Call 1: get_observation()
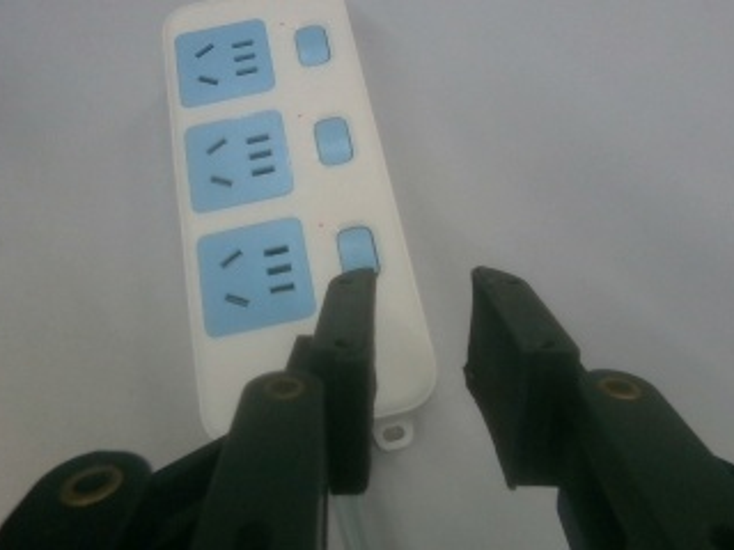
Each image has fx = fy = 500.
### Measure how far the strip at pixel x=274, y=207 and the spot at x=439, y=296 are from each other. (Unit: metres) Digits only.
0.067

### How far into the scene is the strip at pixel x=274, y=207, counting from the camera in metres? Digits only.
0.163

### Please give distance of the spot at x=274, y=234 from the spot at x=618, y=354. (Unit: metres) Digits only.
0.125

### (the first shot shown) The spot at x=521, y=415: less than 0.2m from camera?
yes

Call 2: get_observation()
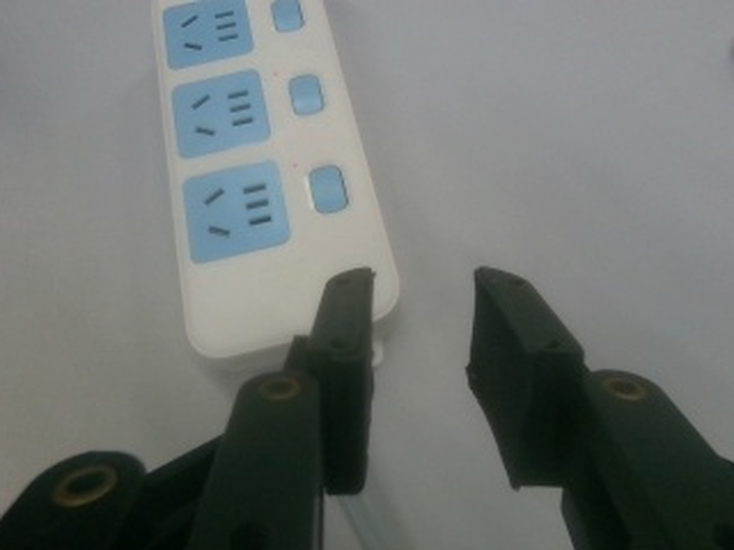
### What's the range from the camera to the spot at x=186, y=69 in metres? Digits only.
0.196

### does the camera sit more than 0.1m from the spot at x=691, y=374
yes

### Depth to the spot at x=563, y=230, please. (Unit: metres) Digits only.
0.196

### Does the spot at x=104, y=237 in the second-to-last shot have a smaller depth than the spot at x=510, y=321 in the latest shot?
no

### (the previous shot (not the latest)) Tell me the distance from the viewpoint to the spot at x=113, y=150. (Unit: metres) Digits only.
0.208

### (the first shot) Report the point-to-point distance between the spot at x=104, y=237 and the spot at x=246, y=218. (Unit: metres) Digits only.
0.072

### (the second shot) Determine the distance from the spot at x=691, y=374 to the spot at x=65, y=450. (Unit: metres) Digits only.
0.226

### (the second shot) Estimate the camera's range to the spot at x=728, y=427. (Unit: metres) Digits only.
0.168

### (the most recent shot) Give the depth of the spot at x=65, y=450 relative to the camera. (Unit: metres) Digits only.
0.179

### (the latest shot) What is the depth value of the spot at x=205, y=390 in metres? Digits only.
0.184

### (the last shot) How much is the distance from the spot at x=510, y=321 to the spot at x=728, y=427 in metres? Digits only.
0.141

